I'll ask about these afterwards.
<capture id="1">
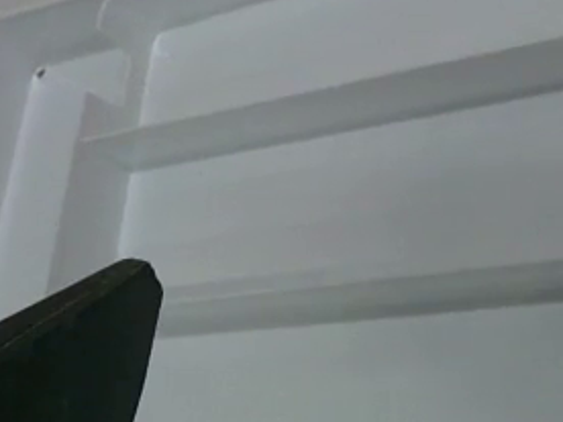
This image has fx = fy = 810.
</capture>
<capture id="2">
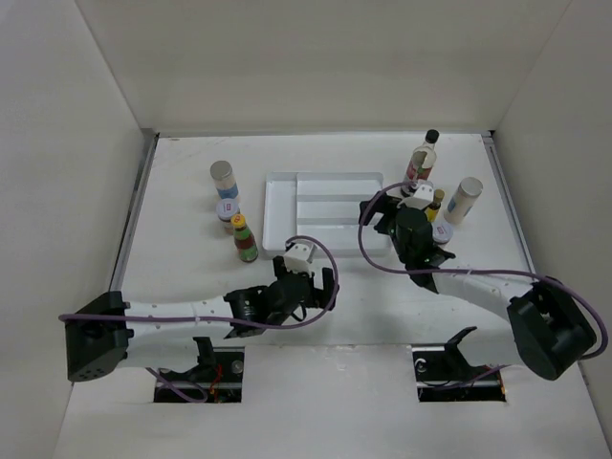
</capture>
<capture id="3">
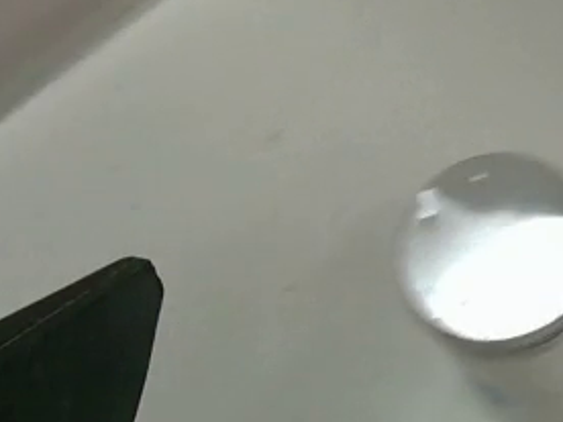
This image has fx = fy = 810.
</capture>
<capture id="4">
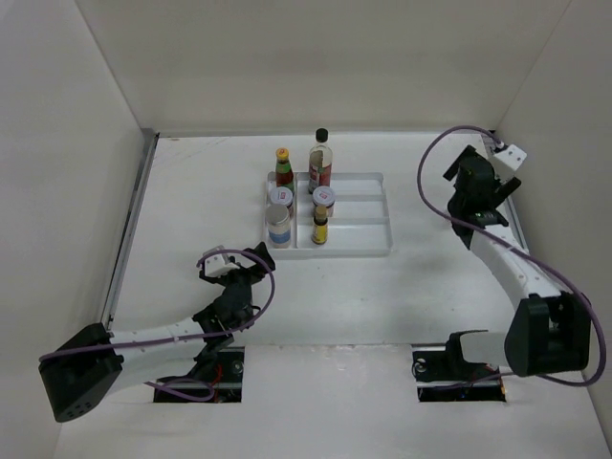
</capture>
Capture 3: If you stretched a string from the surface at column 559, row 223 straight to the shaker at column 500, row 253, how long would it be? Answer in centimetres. roughly 1.9 cm
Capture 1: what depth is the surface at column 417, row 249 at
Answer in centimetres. roughly 30.1 cm
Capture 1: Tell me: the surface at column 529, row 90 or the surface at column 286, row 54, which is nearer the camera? the surface at column 529, row 90
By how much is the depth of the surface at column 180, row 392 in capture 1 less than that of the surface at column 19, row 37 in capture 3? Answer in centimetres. 18.1 cm
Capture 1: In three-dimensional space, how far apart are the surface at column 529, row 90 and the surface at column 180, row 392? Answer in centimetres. roughly 18.5 cm
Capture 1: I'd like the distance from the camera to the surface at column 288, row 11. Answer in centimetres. roughly 38.0 cm
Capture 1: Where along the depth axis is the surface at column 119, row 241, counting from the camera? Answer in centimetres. roughly 38.6 cm
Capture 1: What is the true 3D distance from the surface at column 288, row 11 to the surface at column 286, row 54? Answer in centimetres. roughly 2.4 cm
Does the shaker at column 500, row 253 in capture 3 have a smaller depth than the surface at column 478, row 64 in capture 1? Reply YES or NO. YES
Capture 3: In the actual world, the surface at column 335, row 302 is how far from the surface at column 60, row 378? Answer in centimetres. roughly 28.6 cm
